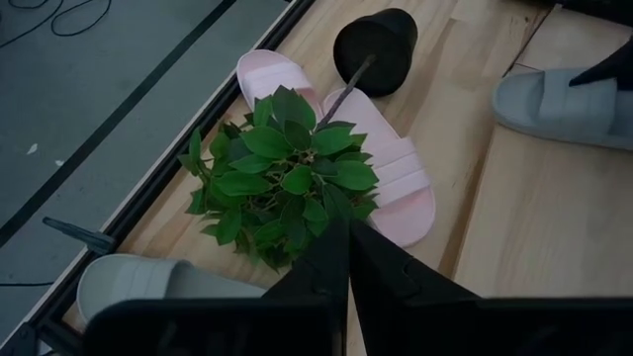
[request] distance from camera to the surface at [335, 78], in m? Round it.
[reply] Approximately 0.55 metres.
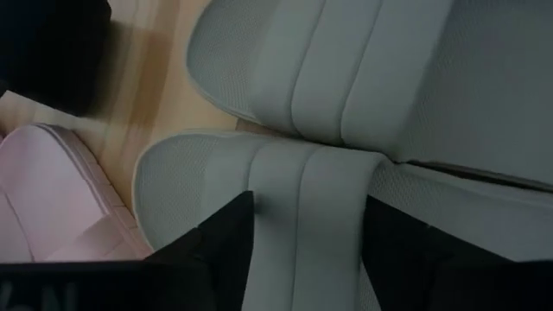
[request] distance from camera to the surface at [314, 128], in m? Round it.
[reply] Approximately 0.12 metres.
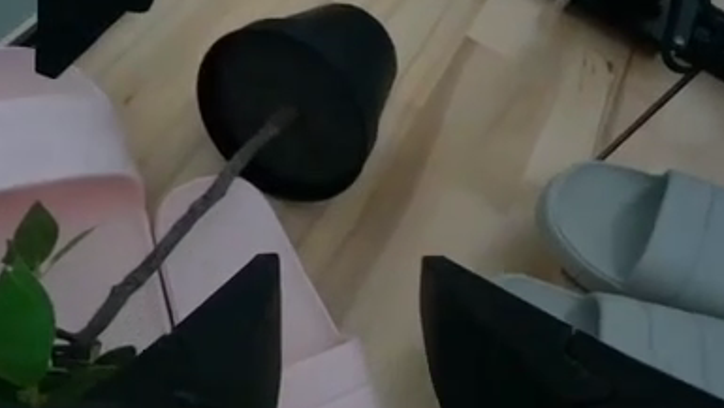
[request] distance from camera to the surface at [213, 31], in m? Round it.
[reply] Approximately 0.48 metres.
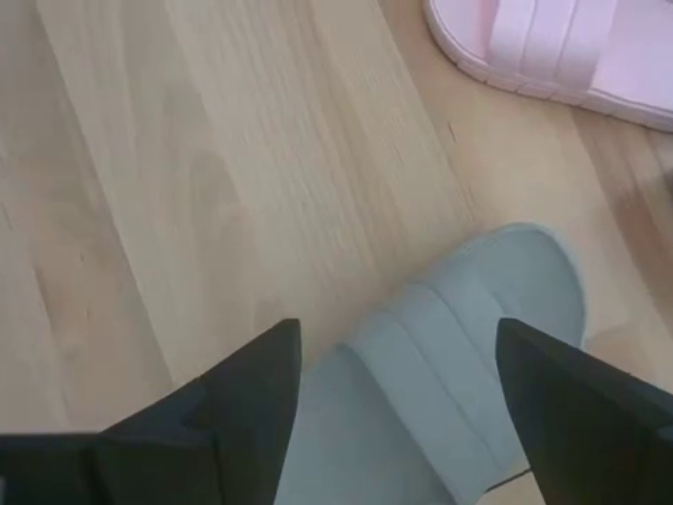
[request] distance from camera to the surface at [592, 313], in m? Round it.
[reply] Approximately 0.31 metres.
